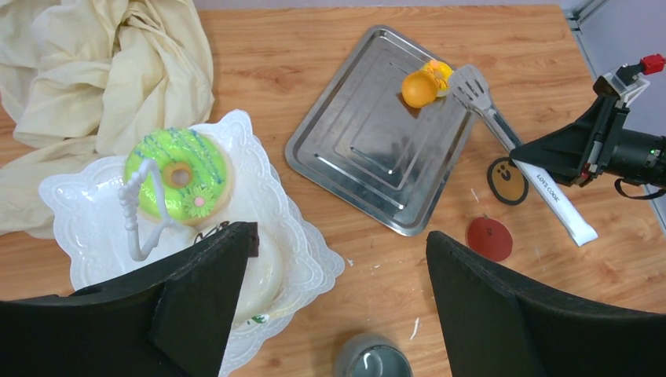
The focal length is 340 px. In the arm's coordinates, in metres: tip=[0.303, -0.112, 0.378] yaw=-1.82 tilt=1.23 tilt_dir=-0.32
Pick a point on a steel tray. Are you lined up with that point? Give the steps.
Steel tray: pixel (375, 148)
Where the gripper would land, going straight down: (311, 266)
Offset right in the picture ≈ 0.125 m
Offset up in the picture ≈ 0.235 m
Picture right, in the arm's axes = (cos(yaw), sin(yaw)) = (cos(-1.82), sin(-1.82)) = (-0.247, -0.969)
Picture up, in the arm's axes = (-sin(yaw), cos(yaw)) = (0.969, -0.247)
Move = offset right × picture right + offset up × picture up = 0.125 × (-0.247, -0.969) + 0.235 × (0.969, -0.247) = (0.197, -0.179) m
Target = tip + move = (0.303, -0.112) + (0.197, -0.179) = (0.500, -0.291) m
Length of the move = √(0.197² + (-0.179)²) = 0.266 m
Lined up (within 0.02 m)? 0.266 ≥ 0.02, so no
